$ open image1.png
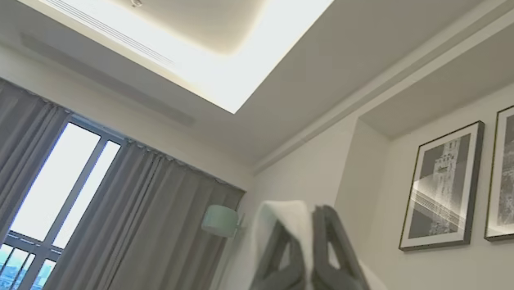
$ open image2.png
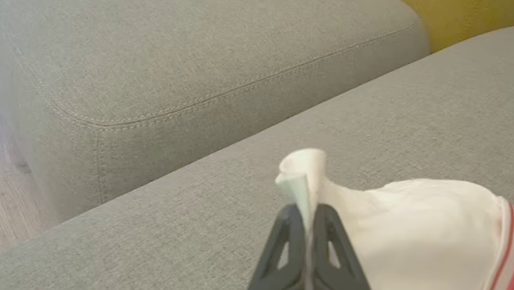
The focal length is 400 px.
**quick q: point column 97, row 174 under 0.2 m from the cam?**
No.

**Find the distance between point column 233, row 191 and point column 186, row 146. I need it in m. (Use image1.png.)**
Approximately 0.63 m.

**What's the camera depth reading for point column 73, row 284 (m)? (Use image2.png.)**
Approximately 0.22 m.

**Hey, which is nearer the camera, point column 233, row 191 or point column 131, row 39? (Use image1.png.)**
Point column 131, row 39.

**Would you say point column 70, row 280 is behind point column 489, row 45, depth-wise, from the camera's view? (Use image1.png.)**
Yes.

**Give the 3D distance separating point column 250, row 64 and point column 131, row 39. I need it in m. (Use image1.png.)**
Approximately 0.95 m.

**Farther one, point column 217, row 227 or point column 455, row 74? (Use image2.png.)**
Point column 455, row 74.

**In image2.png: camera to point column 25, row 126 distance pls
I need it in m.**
Approximately 0.48 m.

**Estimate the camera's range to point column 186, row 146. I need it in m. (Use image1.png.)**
Approximately 3.96 m.

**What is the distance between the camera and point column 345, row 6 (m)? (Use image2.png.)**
Approximately 0.57 m.

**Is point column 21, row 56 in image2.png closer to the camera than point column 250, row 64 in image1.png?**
Yes.

